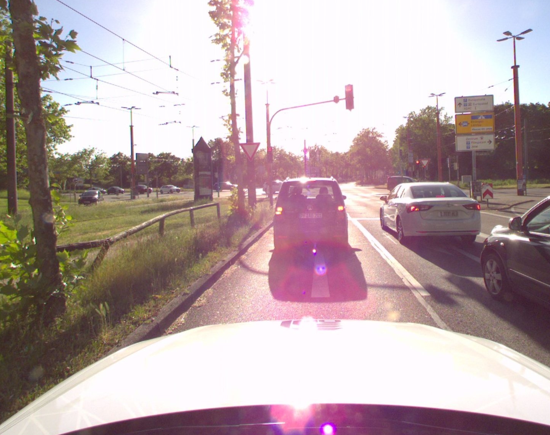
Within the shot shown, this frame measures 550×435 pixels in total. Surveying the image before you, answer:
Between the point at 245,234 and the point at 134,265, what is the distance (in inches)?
177

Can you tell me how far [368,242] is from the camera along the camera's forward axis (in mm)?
8967

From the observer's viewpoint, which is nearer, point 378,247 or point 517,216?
point 517,216

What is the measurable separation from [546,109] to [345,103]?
65.2 metres

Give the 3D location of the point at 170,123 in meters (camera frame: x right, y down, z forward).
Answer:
(-6.22, -5.66, 22.59)

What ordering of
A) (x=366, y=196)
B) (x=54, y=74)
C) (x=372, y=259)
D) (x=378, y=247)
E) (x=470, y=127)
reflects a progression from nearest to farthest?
(x=54, y=74) → (x=372, y=259) → (x=378, y=247) → (x=470, y=127) → (x=366, y=196)

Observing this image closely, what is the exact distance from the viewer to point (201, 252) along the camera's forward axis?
23.7 feet

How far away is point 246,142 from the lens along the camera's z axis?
1468 cm

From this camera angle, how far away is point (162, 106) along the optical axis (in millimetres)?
22789

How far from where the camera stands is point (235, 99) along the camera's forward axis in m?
12.3

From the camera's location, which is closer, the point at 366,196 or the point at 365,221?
the point at 365,221

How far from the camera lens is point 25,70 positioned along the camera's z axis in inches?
146

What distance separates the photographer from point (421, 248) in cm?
809

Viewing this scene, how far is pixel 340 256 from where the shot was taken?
7.53 metres

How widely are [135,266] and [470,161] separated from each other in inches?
2784

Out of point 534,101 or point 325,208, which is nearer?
point 325,208

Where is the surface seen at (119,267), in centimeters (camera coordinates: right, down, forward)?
(-208, 65, 531)

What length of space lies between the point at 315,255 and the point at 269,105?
34408 millimetres

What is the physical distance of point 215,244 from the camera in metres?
7.83

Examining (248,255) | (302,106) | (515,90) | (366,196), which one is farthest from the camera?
(366,196)

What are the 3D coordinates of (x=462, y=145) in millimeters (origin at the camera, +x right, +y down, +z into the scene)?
(11280, -4191, 21022)

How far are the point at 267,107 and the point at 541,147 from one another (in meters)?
48.6

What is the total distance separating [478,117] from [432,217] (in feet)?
53.5
